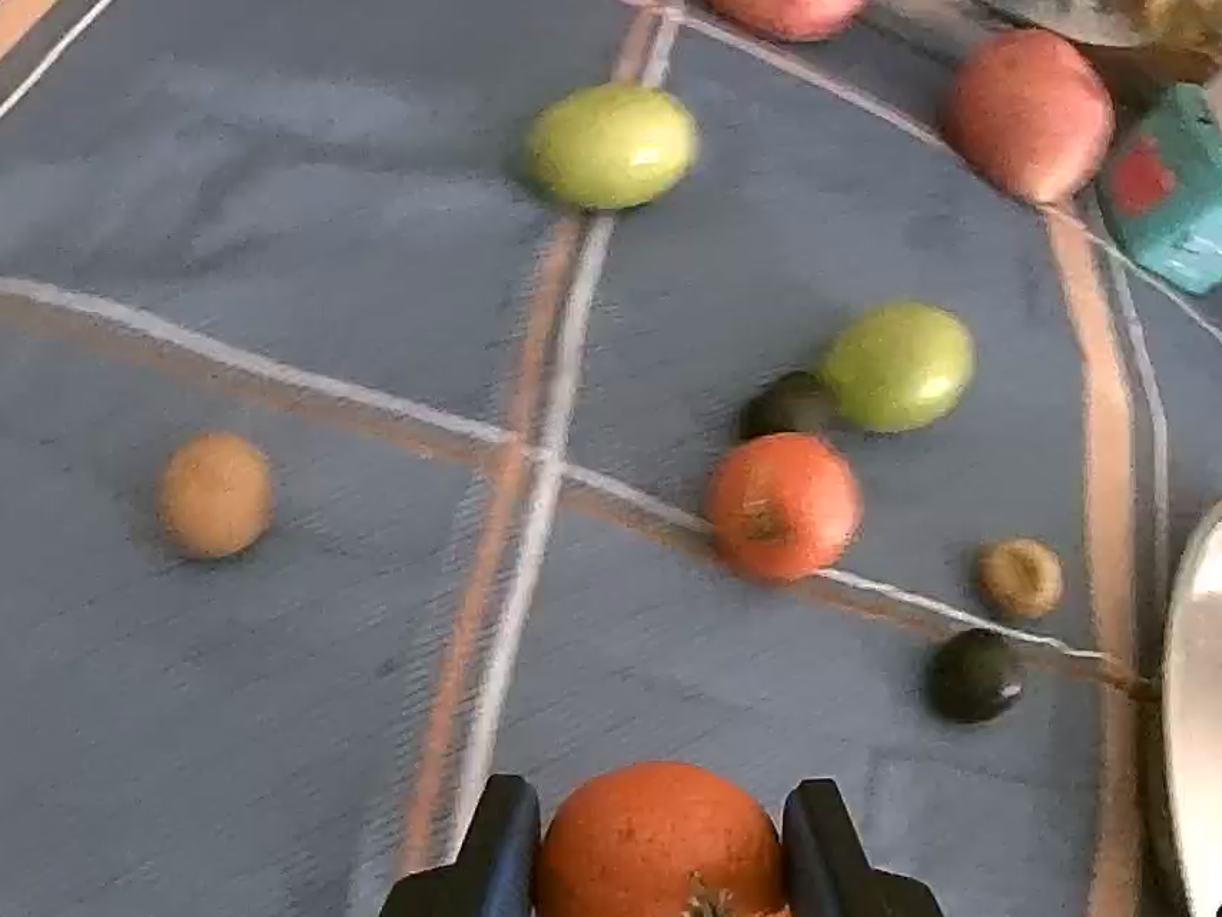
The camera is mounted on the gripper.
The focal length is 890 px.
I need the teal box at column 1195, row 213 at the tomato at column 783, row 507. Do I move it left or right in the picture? left
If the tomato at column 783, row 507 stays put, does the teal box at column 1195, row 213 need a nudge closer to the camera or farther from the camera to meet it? closer
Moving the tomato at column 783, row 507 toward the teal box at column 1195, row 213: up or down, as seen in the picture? up
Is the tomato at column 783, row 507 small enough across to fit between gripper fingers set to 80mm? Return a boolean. true
